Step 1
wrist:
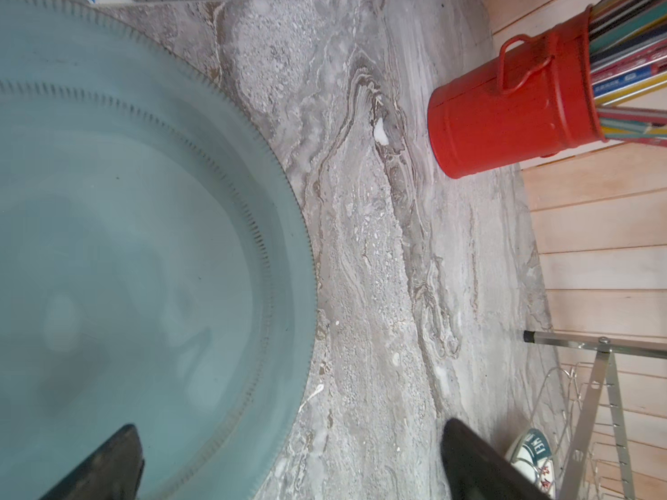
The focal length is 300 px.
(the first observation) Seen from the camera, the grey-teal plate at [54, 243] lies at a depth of 11.0 cm.
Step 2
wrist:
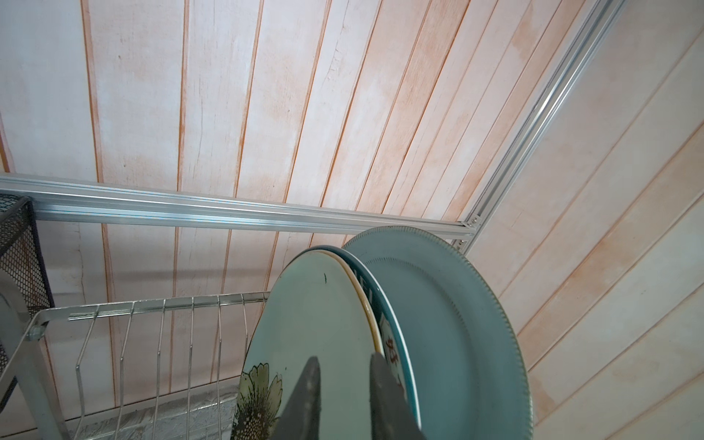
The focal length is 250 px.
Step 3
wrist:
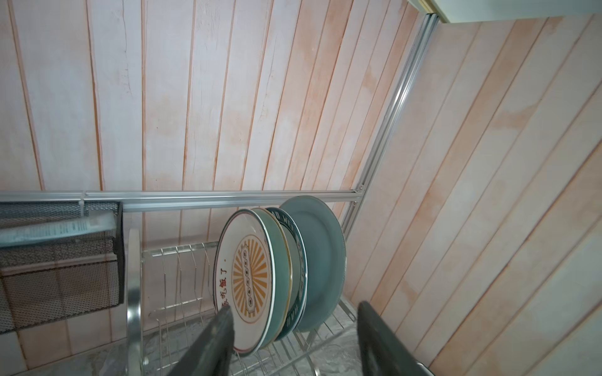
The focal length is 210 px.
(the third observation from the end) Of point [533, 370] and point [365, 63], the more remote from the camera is point [533, 370].
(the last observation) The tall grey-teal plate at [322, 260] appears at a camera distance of 35.8 cm.
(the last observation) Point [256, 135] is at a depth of 53.9 cm.
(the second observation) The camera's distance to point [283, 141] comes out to 35.1 cm.
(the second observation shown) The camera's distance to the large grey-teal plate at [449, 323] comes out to 18.0 cm.
